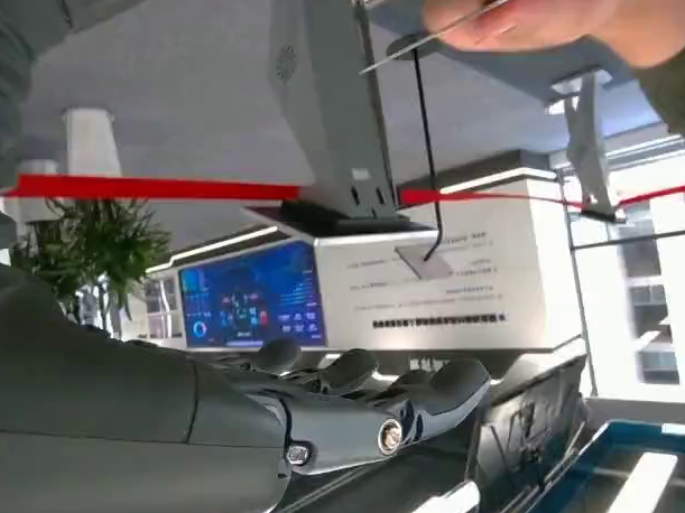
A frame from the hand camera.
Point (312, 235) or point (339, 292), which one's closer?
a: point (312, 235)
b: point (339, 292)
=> a
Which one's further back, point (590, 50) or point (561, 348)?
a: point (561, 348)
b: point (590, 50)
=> a
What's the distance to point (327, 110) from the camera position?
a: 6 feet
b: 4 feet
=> b
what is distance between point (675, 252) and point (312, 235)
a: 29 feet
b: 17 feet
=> b
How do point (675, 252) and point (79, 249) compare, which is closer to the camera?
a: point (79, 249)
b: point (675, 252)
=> a
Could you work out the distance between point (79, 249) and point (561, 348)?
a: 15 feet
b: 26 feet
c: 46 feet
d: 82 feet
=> a
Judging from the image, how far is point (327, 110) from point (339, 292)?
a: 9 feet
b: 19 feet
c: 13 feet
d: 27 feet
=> b
